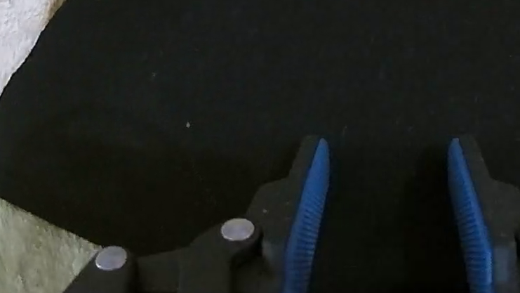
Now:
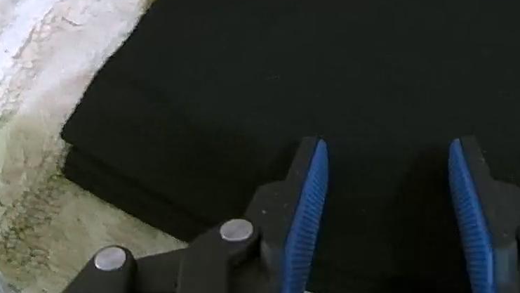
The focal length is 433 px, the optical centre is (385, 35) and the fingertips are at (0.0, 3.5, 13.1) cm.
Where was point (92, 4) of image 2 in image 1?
[0, 27]
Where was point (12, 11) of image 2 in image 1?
out of view
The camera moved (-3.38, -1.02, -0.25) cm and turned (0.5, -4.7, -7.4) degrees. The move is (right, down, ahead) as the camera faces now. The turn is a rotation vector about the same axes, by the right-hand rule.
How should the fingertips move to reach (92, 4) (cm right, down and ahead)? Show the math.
In image 1: (0, 27)
Lens distortion: too large to triangulate
Depth by eye: about 14.8 cm
Right of the camera: about -12.0 cm
Down from the camera: about -1.3 cm
From the fingertips = (right, down, depth) - fingertips = (-12.0, -1.3, 14.8) - (0.0, 3.5, 13.1) = (-12.0, -4.8, 1.7) cm
If I closed now, would that point be between the fingertips? no
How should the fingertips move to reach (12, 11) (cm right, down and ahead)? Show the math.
In image 1: out of view, so can't triangulate
Depth by eye: about 14.2 cm
Right of the camera: about -16.9 cm
Down from the camera: about -1.1 cm
From the fingertips = (right, down, depth) - fingertips = (-16.9, -1.1, 14.2) - (0.0, 3.5, 13.1) = (-16.9, -4.6, 1.1) cm
If I closed now, would that point be between the fingertips? no
